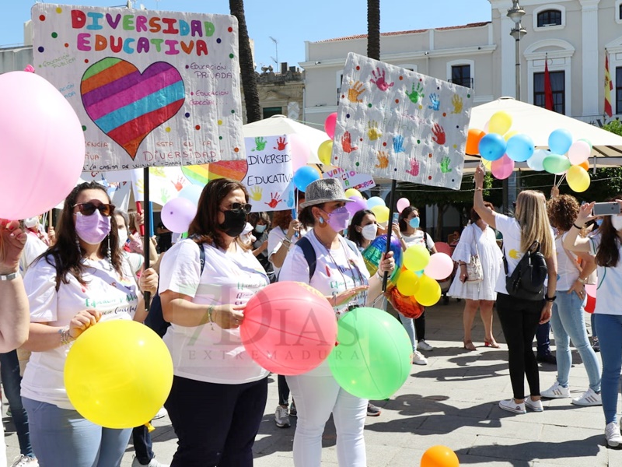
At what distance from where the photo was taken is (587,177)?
6.59 metres

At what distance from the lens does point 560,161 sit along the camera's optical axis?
675 cm

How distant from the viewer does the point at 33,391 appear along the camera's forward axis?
2.58 metres

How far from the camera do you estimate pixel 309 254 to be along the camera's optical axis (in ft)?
11.0

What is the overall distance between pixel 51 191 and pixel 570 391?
532 cm

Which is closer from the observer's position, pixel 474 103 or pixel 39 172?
pixel 39 172

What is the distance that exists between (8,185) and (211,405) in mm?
1324

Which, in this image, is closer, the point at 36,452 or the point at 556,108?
the point at 36,452

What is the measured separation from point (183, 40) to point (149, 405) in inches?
72.6

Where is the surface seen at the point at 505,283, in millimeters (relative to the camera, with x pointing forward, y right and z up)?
(5207, 1621, -417)

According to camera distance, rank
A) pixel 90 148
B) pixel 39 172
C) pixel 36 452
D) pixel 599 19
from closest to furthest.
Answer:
1. pixel 39 172
2. pixel 36 452
3. pixel 90 148
4. pixel 599 19

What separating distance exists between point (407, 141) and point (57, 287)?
2.48 metres

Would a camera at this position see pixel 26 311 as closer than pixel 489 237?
Yes

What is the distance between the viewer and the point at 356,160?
397 centimetres

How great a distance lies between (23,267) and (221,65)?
2.73 meters

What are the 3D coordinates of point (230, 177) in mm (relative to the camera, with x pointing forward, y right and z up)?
(5723, -729, 511)

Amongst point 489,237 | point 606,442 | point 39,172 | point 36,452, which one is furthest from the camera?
point 489,237

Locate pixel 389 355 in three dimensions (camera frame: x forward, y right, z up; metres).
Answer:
(3.00, 0.37, -0.58)

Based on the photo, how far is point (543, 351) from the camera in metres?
7.14

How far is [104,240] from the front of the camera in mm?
2934

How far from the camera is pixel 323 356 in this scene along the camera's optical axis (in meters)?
2.78

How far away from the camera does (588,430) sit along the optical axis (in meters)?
4.82

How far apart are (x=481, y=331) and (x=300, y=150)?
418cm
